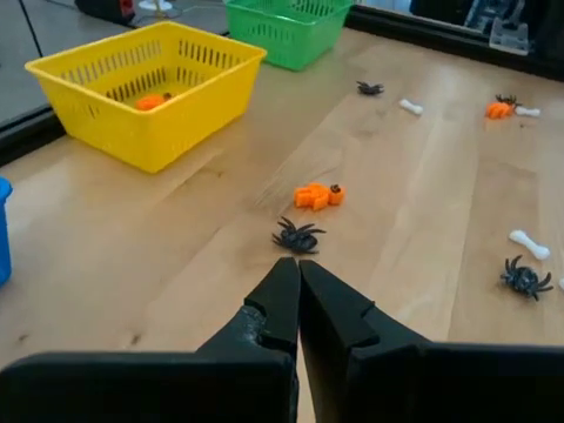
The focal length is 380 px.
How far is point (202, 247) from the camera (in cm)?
22.4
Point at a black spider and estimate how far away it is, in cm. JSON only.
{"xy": [296, 239], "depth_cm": 23.1}
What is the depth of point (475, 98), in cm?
43.2
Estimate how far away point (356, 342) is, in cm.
6.0
